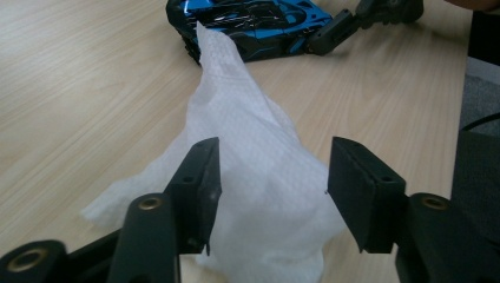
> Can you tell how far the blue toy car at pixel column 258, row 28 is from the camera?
Roughly 8.2 in
